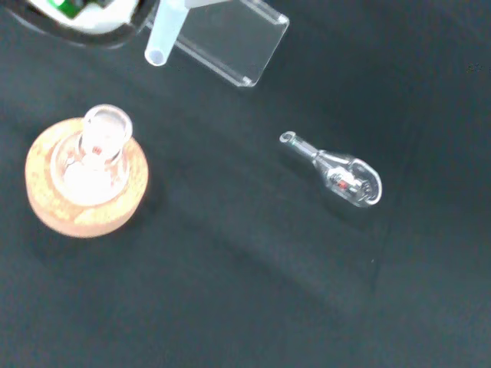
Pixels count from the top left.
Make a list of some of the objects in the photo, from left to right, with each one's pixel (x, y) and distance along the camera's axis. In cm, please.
round cork stand: [66, 218], 31.2 cm
clear glass flask: [90, 166], 30.5 cm
clear plastic tray: [237, 40], 45.2 cm

